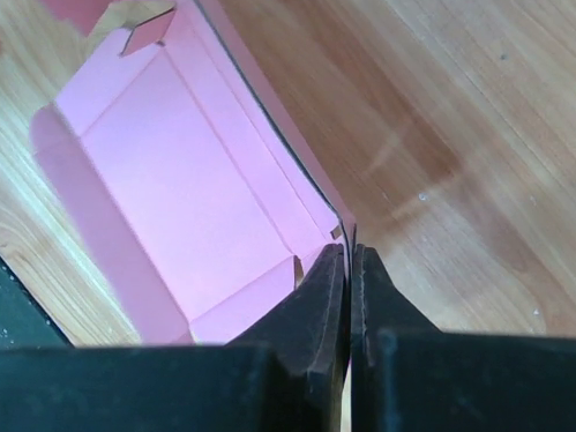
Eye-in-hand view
[INFO] distance camera to the spot at (338, 59) (cm): 20.5
[INFO] the spot at (417, 289) camera distance (cm): 22.2
[INFO] the spot at (148, 83) camera distance (cm): 24.3
